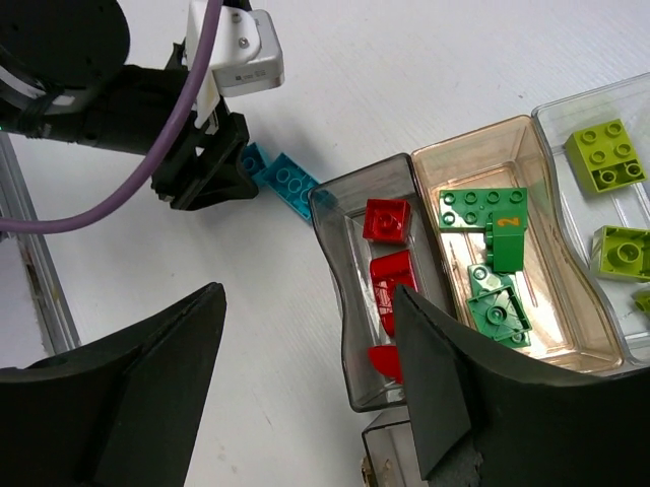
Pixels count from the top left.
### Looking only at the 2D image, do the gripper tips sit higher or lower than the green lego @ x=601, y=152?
lower

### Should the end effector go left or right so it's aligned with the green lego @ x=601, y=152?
right

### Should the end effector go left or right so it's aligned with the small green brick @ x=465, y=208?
right

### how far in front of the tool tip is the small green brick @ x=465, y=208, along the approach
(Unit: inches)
5.4

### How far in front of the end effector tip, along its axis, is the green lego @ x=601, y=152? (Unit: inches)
5.6

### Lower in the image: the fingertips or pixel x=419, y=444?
pixel x=419, y=444

